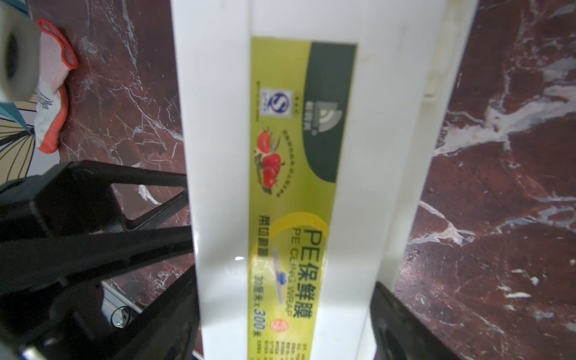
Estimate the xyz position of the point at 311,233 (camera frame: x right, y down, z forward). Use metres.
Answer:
(0.011, 0.020, 0.077)

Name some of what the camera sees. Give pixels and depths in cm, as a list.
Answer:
- red-and-white glove [53,102]: 30.0 cm
- yellow label [290,186]: 7.3 cm

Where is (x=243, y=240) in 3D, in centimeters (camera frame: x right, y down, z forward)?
(-1.5, 2.3, 7.8)

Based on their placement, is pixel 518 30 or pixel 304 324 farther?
pixel 518 30

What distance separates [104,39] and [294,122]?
0.308 meters

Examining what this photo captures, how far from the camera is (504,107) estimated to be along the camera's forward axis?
0.392ft

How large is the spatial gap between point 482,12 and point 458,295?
0.584 ft

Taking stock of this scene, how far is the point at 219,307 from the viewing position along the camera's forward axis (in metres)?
0.086

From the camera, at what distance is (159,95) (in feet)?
0.743

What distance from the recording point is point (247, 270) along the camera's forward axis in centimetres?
8.1

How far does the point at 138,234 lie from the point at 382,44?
108 mm

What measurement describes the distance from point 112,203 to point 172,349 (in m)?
0.109

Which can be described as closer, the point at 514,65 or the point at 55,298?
the point at 55,298

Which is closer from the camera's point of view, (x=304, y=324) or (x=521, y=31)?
(x=304, y=324)

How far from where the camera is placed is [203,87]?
0.065m

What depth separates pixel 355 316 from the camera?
0.087m

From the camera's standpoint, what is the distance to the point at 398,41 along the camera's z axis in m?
0.061

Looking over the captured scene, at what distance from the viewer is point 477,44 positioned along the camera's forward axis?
117mm
